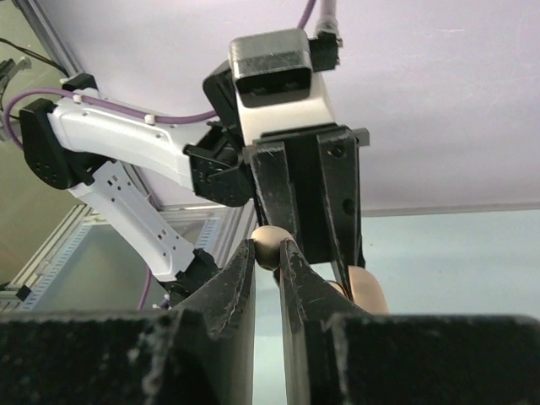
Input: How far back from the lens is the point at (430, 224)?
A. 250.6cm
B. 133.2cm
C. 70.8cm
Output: C
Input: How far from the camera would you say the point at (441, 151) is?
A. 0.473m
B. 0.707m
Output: B
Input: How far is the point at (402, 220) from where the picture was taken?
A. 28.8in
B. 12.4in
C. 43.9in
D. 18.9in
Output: A
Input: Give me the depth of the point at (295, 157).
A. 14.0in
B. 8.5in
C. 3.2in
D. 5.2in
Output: B
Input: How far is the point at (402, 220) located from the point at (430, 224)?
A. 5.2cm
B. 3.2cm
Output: A
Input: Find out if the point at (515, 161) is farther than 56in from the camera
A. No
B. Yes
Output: A
